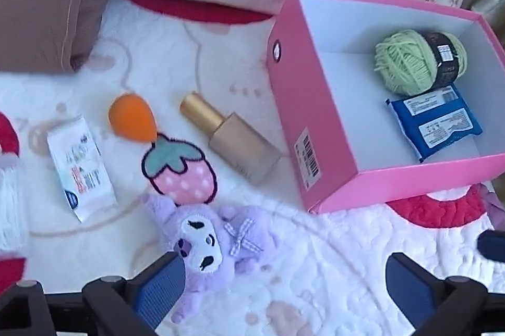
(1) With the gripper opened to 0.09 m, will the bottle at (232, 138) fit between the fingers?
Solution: yes
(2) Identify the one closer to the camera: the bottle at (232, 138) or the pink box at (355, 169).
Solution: the pink box
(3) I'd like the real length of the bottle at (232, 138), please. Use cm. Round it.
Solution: approx. 11 cm
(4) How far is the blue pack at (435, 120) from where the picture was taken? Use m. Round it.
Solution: approx. 0.46 m
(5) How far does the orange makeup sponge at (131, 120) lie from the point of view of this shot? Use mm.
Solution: approx. 332 mm
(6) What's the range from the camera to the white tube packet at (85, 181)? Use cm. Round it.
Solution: approx. 31 cm
